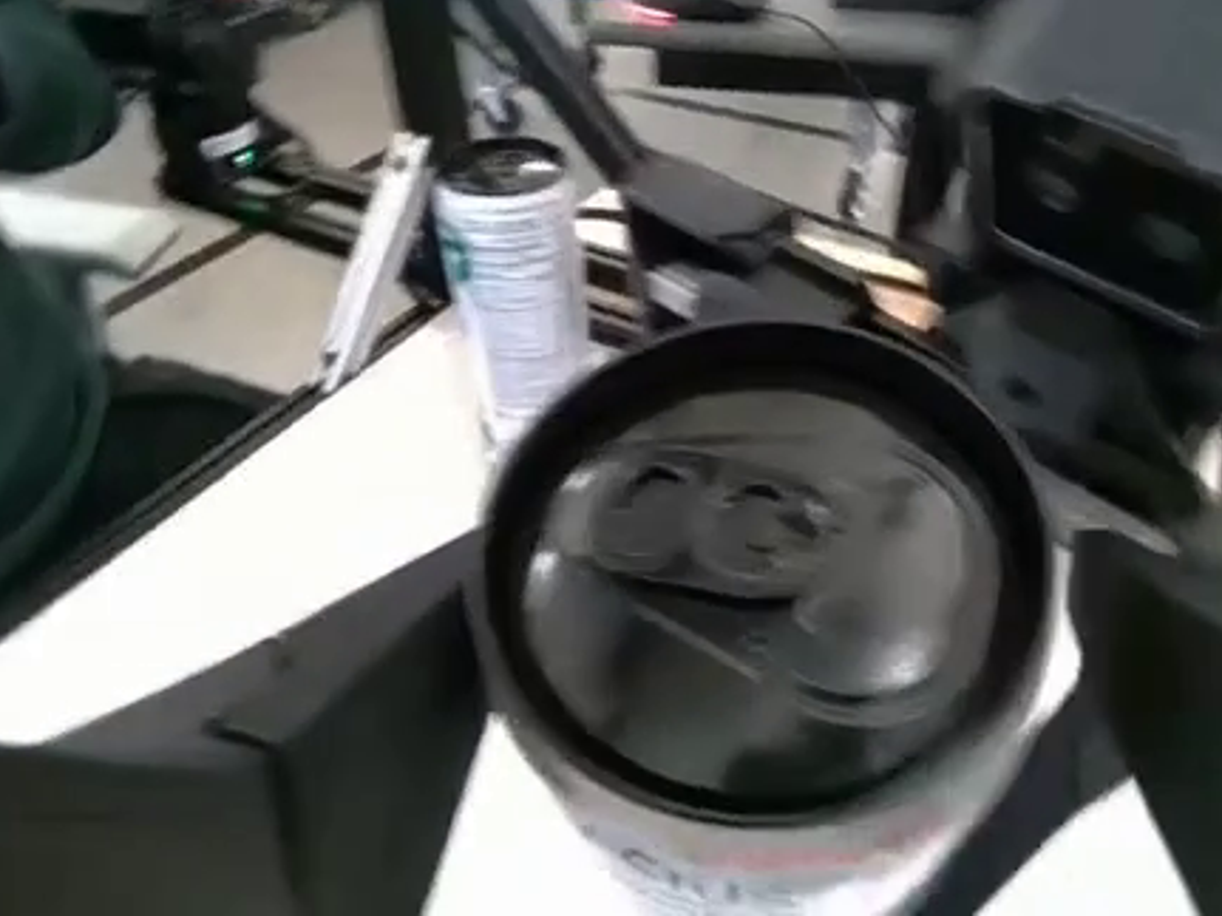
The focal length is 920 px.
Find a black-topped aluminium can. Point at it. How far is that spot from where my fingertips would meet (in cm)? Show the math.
Where the fingertips would meet: pixel (800, 563), depth ≈ 10.9 cm
Black-topped aluminium can: pixel (761, 599), depth ≈ 9.6 cm
Ahead = object depth - fingertip depth = 9.6 - 10.9 = -1.3 cm
Right of the fingertips ≈ -0.5 cm
Down from the fingertips ≈ 0.2 cm
Straight-line distance = sqrt(ahead^2 + right^2 + down^2) = sqrt((-1.3)^2 + (-0.5)^2 + 0.2^2) = 1.4 cm
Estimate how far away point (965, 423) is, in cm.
10.3
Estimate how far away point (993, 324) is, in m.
0.174
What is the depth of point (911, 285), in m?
0.586
